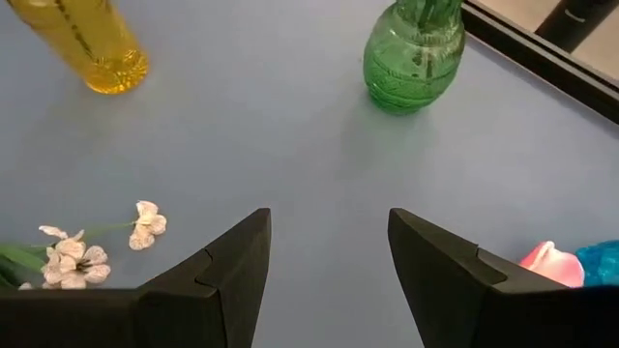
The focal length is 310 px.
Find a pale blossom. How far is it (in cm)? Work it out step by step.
Pixel: (151, 221)
Endpoints: (144, 247), (153, 204)
Span in pixels = √((153 − 144)² + (247 − 204)²) = 44 px
Physical span ≈ 3.3 cm
Distance from the camera = focal length × physical span / span in pixels = 310 × 3.3 / 44 = 23.2 cm
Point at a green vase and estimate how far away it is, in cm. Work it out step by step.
Pixel: (416, 43)
Endpoints: (365, 57), (460, 57)
Span in pixels = 460 − 365 = 95 px
Physical span ≈ 6.9 cm
Distance from the camera = focal length × physical span / span in pixels = 310 × 6.9 / 95 = 22.5 cm
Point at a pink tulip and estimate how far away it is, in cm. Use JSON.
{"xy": [551, 262], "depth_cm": 20.1}
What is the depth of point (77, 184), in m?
0.259
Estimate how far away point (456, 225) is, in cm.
23.9
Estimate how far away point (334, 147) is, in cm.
26.9
